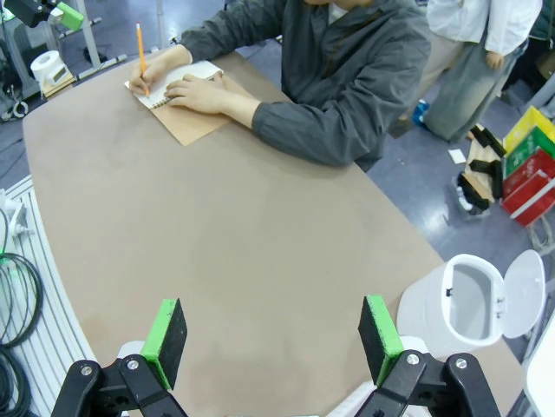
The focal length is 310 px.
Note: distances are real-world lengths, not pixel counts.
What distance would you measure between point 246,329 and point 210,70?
1.988ft

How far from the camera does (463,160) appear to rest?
1995 millimetres

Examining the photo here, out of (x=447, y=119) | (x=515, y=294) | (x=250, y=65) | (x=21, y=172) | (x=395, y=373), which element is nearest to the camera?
(x=395, y=373)

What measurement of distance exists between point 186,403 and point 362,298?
12.63 inches

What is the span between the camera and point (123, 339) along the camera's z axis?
41.4 centimetres

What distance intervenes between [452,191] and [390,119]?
1.560 m

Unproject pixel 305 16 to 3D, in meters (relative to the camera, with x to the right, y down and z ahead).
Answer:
(0.066, -0.469, 0.636)

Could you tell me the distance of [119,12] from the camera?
2523 millimetres

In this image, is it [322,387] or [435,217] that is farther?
[435,217]

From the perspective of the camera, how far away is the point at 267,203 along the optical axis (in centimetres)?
55.7

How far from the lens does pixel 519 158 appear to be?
1848 mm

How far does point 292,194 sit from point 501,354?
527 millimetres

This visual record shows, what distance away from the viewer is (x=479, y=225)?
1.737m

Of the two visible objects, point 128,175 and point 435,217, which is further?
point 435,217

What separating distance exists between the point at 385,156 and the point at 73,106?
173.3cm

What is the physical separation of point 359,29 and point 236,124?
335mm

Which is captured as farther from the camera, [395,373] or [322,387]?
[322,387]

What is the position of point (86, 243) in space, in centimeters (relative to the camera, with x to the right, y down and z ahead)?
(-33.1, 4.7, 47.5)

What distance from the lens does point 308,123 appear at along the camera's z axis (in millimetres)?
558

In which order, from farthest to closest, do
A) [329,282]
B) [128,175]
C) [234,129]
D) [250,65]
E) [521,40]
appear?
[521,40] > [250,65] > [234,129] > [128,175] > [329,282]

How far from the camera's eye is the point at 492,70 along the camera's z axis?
135.4 centimetres

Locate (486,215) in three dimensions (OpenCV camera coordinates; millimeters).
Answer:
(1335, -4, 1708)

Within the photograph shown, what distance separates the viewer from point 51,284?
21.92 inches
